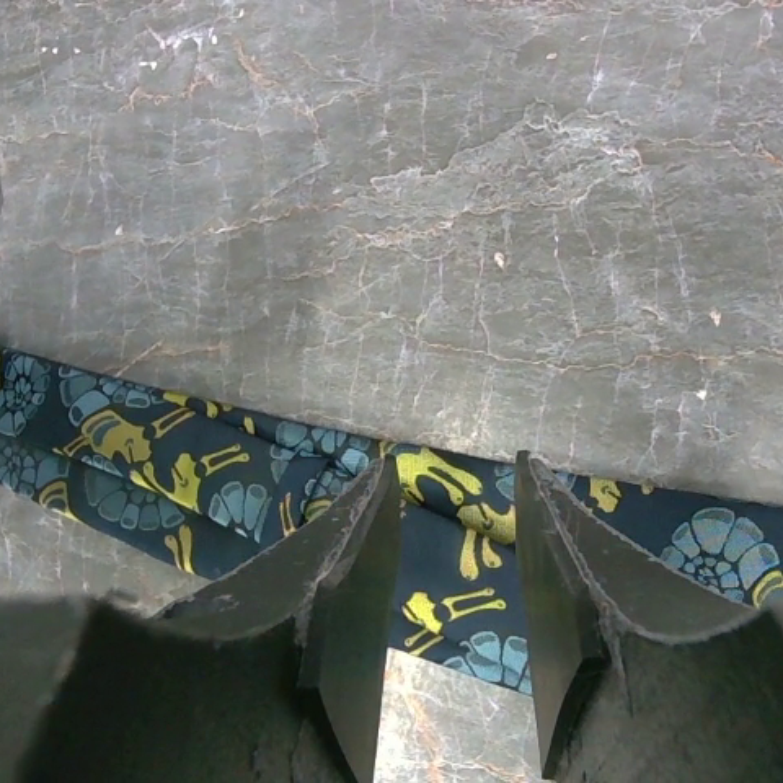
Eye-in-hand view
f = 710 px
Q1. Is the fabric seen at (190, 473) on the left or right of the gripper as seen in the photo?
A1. Left

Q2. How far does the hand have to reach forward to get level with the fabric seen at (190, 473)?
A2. 5.7 cm

